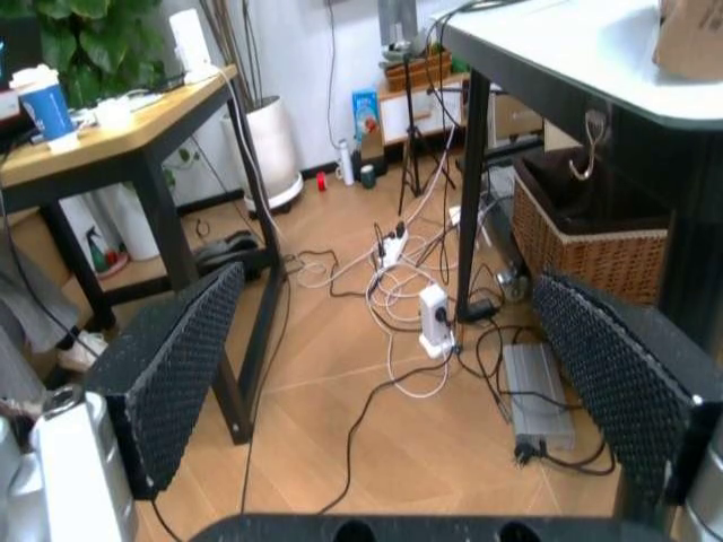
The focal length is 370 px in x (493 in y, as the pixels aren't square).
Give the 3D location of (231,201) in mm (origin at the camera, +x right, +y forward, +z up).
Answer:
(-961, 2679, 379)

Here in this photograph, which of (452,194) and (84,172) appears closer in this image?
(84,172)

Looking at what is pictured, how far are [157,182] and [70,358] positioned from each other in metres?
0.903

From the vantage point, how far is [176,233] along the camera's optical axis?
88.0 centimetres

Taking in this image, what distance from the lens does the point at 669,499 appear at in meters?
0.076

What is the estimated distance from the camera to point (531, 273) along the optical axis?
1.168 meters

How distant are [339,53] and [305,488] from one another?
2.043 m

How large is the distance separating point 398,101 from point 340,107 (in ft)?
1.567

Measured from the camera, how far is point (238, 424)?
1110mm

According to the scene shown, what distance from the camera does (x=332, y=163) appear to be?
2634mm

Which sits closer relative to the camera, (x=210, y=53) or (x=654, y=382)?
(x=654, y=382)

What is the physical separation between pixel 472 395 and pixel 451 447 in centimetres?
15.6

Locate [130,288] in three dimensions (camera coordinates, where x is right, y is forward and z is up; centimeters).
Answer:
(-113.2, 177.2, -6.7)

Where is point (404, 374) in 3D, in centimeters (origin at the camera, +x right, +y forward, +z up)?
(14.2, 120.1, -25.5)

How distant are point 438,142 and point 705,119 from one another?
228.9cm

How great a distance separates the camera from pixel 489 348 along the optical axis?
119.6 centimetres

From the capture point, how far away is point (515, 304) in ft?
4.294

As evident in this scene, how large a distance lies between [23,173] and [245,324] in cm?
89.5

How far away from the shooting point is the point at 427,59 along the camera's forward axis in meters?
2.139

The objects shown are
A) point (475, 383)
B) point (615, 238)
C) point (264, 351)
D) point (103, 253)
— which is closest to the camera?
point (615, 238)

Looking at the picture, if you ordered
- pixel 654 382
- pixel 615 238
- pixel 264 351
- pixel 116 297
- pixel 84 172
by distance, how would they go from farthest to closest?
pixel 116 297 → pixel 264 351 → pixel 615 238 → pixel 84 172 → pixel 654 382

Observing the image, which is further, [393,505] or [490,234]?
[490,234]

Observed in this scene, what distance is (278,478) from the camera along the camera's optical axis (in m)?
1.034
